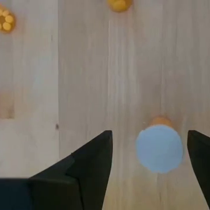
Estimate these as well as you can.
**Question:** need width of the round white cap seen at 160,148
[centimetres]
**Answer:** 2.5 cm

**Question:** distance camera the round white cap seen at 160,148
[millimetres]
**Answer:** 103 mm

